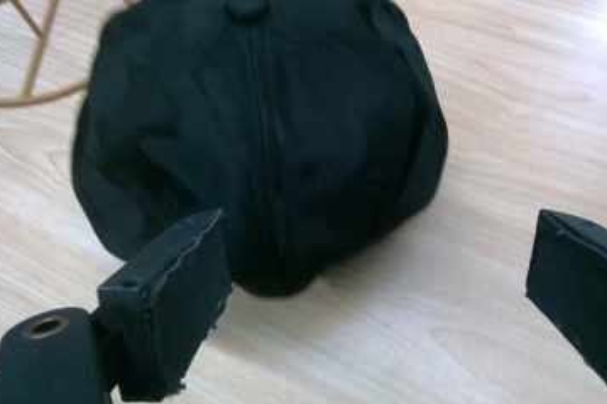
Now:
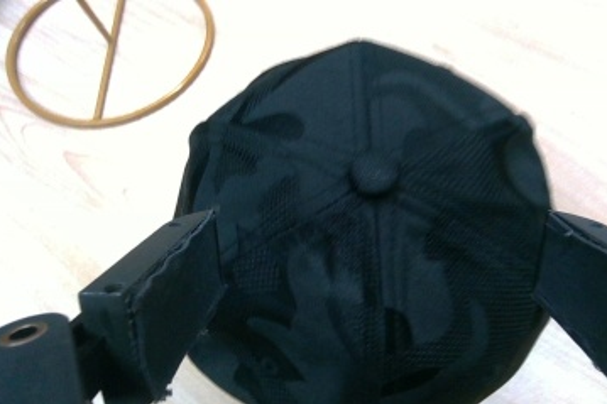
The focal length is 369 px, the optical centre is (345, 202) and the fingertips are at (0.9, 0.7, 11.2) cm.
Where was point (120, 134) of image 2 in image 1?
[48, 108]
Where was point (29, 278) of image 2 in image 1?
out of view
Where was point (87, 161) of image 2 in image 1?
[12, 134]
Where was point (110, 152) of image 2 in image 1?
[37, 125]
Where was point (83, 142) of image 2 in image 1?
[10, 119]
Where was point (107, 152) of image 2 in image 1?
[34, 125]
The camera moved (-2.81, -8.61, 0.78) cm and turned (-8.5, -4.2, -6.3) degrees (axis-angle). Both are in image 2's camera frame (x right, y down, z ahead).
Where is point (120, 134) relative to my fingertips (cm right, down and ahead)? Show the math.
Same point in image 1: (48, 108)
Lens distortion: small
Corrected for the turn = (48, 108) rotated by (8.5, 4.2, 6.3) degrees = (90, 23)
Parallax in y = 23 − 134 = -111 px
Pixels from centre = 23 − 202 = -179 px
Depth = (focal length × move down − pixels from centre × move ahead) / parallax = (369 × (-8.61) − (-179) × 0.78) / (-111) = (-3177.09 − (-139.62)) / (-111) = -3037.47 / (-111) = 27.4 cm
Right of the camera ≈ -16.9 cm
Down from the camera ≈ -5.1 cm
Offset = (right, down, depth) − fingertips = (-16.9, -5.1, 27.4) − (0.9, 0.7, 11.2) = (-17.8, -5.8, 16.2) cm
Is that point where the fingertips would close? no
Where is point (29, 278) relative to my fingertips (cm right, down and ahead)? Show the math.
Same point in image 1: out of view, so can't triangulate
Depth by eye ≈ 23.5 cm
Right of the camera ≈ -20.4 cm
Down from the camera ≈ 4.9 cm
Offset = (right, down, depth) − fingertips = (-20.4, 4.9, 23.5) − (0.9, 0.7, 11.2) = (-21.3, 4.2, 12.3) cm
Is that point where the fingertips would close? no
